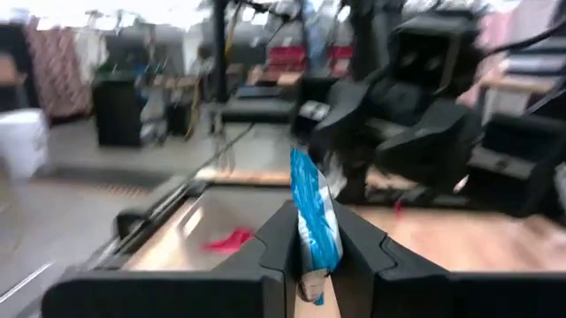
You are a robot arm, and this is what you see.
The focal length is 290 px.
* **true distance the blue-and-white candy at pixel (316, 222) to the spot at (413, 268):** 3 cm
* **deeper object, the blue-and-white candy at pixel (316, 222) vs the spot at (388, 168):** The spot at (388, 168)
* **the spot at (215, 15) to the spot at (388, 168) straight line:** 92 cm
* **the spot at (215, 15) vs the spot at (439, 222) nearer camera:** The spot at (439, 222)
